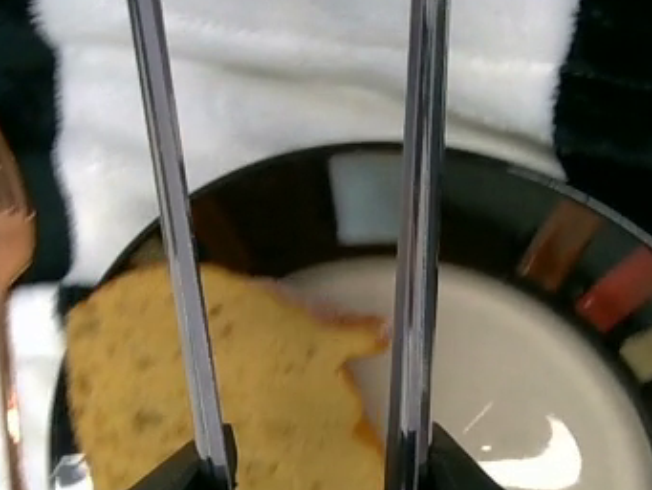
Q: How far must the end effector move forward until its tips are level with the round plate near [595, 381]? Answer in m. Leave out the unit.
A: 0.05
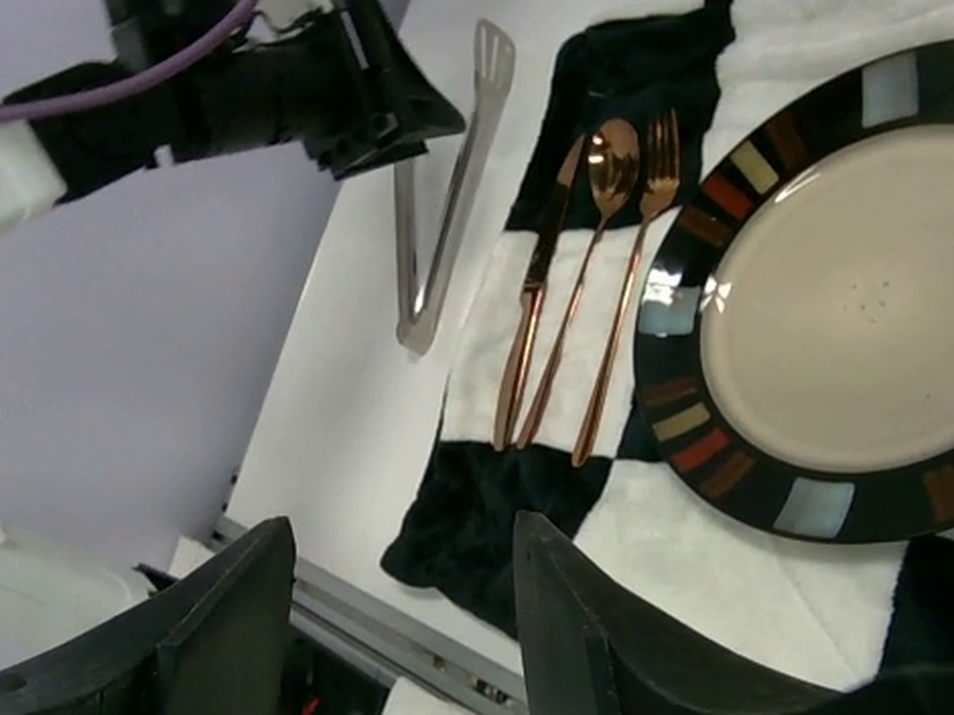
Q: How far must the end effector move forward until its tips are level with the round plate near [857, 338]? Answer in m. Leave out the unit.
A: 0.17
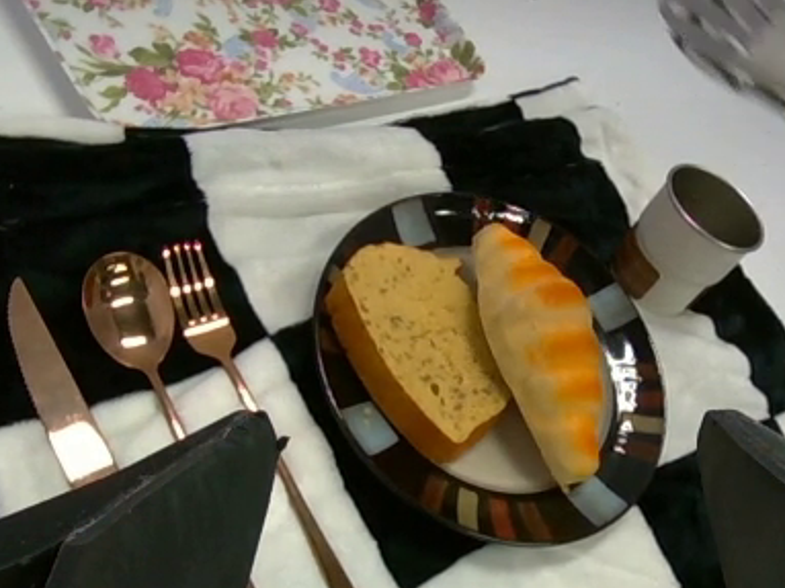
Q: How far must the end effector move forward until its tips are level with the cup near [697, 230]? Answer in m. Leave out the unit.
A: 0.29
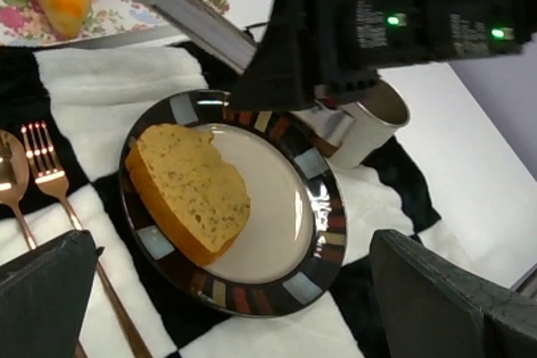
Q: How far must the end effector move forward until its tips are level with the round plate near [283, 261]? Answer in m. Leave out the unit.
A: 0.16
